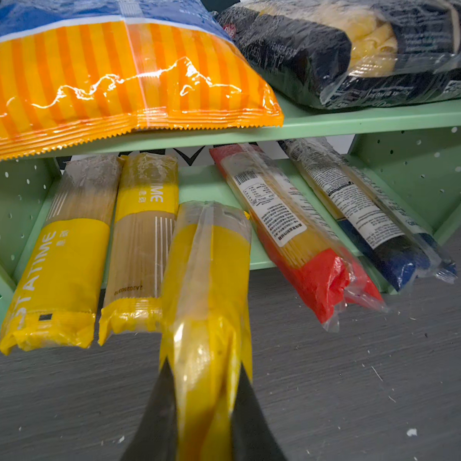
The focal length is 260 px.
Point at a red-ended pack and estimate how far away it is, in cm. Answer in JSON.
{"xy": [293, 239], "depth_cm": 26.2}
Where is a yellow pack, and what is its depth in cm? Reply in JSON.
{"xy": [61, 279], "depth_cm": 23.3}
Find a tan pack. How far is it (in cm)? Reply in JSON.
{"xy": [145, 239], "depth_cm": 26.9}
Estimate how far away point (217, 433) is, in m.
0.060
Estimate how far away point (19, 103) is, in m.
0.138
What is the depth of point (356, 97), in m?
0.175
